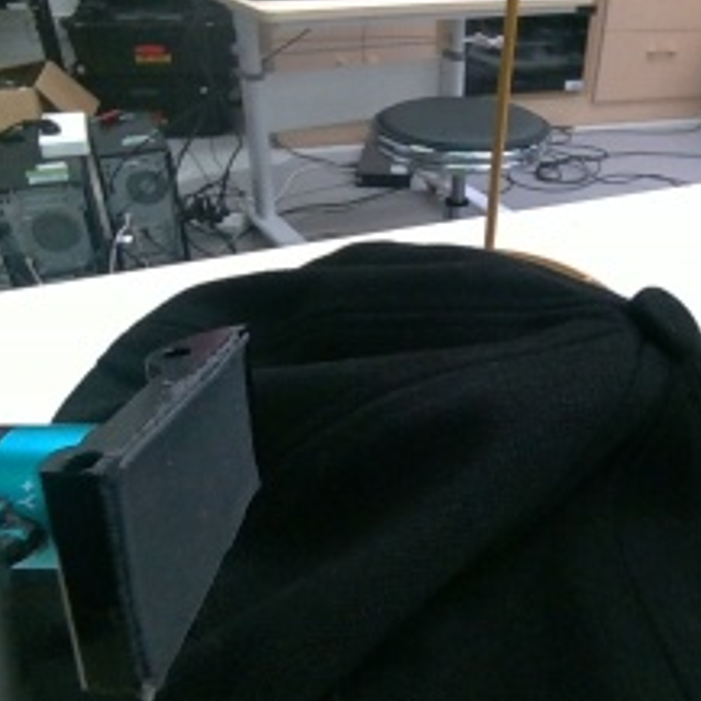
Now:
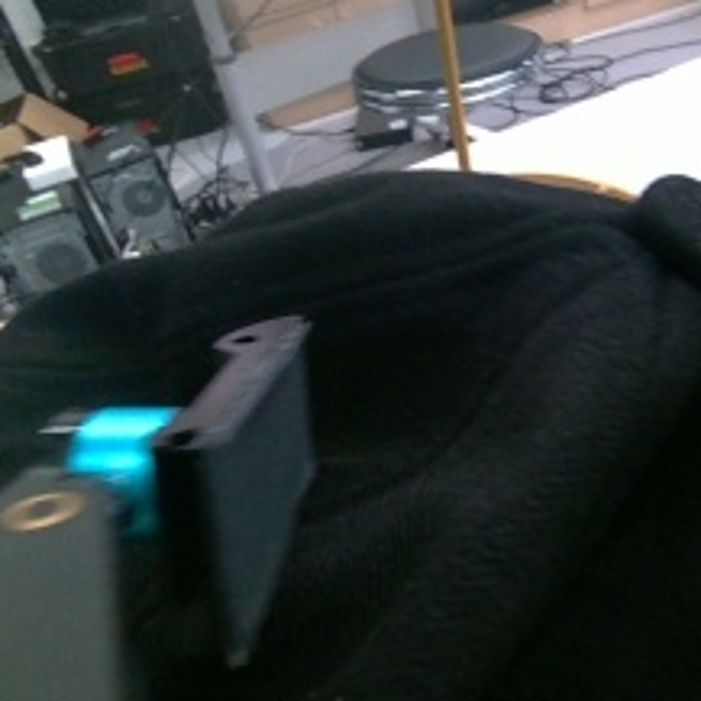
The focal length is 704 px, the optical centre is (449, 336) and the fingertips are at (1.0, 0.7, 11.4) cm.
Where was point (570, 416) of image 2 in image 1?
[519, 448]
